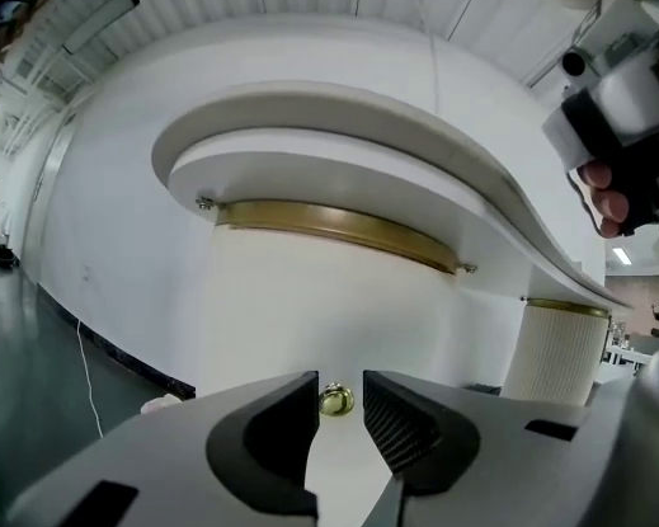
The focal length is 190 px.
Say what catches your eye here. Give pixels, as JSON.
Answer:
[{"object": "small brass knob", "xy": [337, 398]}]

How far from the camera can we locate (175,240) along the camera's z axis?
0.70 meters

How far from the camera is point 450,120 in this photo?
75.2 centimetres

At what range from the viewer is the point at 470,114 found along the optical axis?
76.2cm

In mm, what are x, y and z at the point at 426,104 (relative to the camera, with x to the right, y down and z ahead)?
(469, -821, 756)

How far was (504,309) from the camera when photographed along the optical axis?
0.65 meters

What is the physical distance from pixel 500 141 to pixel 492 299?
3.000 ft

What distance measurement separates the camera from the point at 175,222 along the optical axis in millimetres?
706

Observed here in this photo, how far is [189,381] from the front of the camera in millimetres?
646

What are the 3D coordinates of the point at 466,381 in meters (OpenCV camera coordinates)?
(0.570, 0.493, 0.601)

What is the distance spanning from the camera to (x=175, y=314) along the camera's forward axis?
672mm

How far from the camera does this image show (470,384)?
1.969 ft
